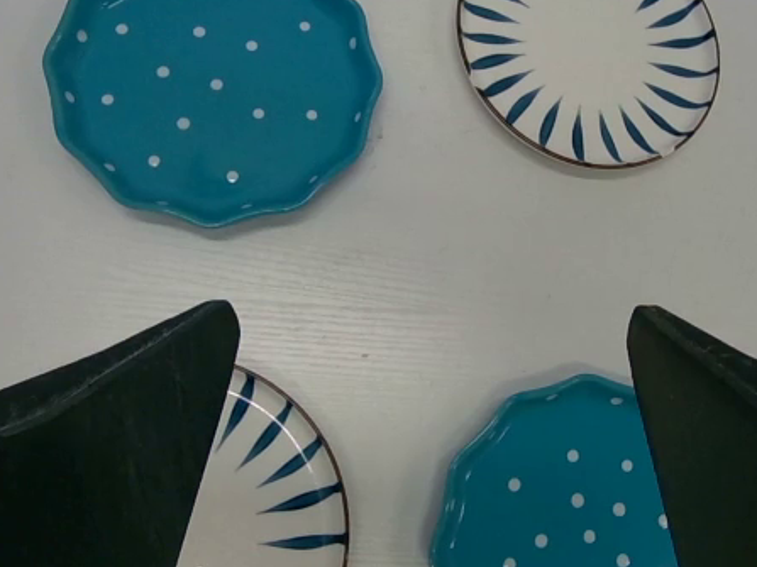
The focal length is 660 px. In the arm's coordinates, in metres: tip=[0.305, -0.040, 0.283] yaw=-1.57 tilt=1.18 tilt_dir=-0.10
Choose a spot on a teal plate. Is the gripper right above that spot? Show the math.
Teal plate: pixel (552, 545)
Where the gripper would land: (348, 389)
Error right in the picture: about 0.125 m
Error up in the picture: about -0.090 m
Picture right, in the arm's axes = (cos(yaw), sin(yaw)) = (cos(-1.57), sin(-1.57)) = (0.001, -1.000)
Picture up, in the arm's axes = (-sin(yaw), cos(yaw)) = (1.000, 0.001)
Move = error right * picture right + error up * picture up = 0.125 * (0.001, -1.000) + (-0.090) * (1.000, 0.001) = (-0.090, -0.125) m
Target = tip + move = (0.305, -0.040) + (-0.090, -0.125) = (0.215, -0.165) m
Distance to move = sqrt((-0.090)^2 + (-0.125)^2) = 0.154 m
Lined up (within 0.02 m)? 0.154 >= 0.02, so no
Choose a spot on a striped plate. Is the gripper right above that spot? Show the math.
Striped plate: pixel (263, 561)
Where the gripper would land: (348, 389)
Error right in the picture: about -0.042 m
Error up in the picture: about -0.094 m
Picture right, in the arm's axes = (cos(yaw), sin(yaw)) = (cos(-1.57), sin(-1.57)) = (0.001, -1.000)
Picture up, in the arm's axes = (-sin(yaw), cos(yaw)) = (1.000, 0.001)
Move = error right * picture right + error up * picture up = -0.042 * (0.001, -1.000) + (-0.094) * (1.000, 0.001) = (-0.094, 0.042) m
Target = tip + move = (0.305, -0.040) + (-0.094, 0.042) = (0.211, 0.002) m
Distance to move = sqrt((-0.094)^2 + 0.042^2) = 0.103 m
Lined up (within 0.02 m)? 0.103 >= 0.02, so no
